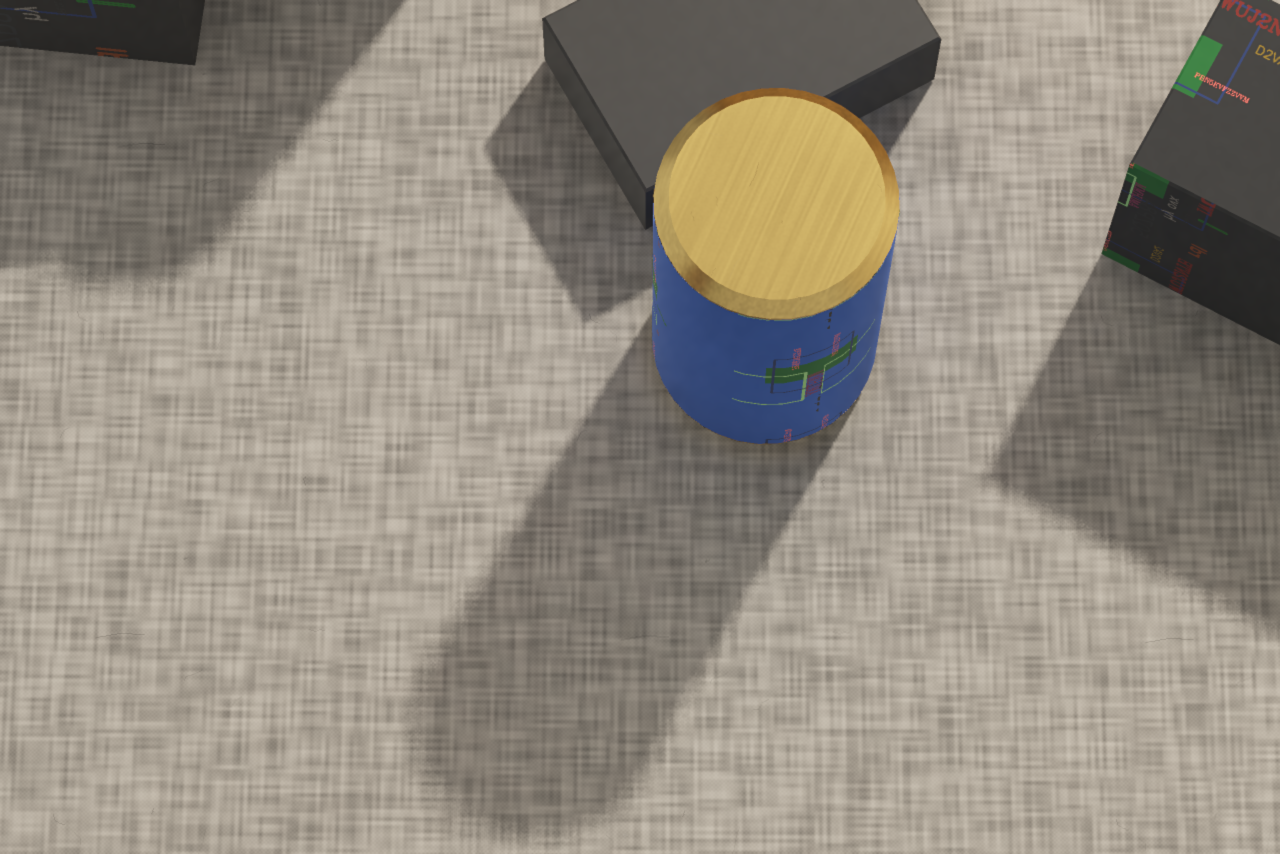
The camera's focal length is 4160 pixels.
Please compute the straight-line distance between the can @ (771, 263) and the spot at pixel (121, 787). I need it in metres.
Answer: 0.25 meters
Tell me the distance from the camera to the can @ (771, 263). I need it in metres.
Answer: 1.11 meters
Give me the range from the camera to the box @ (720, 54). I need it in metres.
Answer: 1.22 meters
Report the depth value at the spot at pixel (121, 787). I need it in metres.
Answer: 1.19 meters
Give me the range from the camera to the spot at pixel (1024, 546). I need it in metres.
Answer: 1.21 meters
Guess how far the spot at pixel (1207, 771) is from the lens. I need it in metres.
Answer: 1.19 meters
Estimate the true distance between the spot at pixel (660, 193) and the box @ (720, 54). I need it in metres.
Answer: 0.12 meters
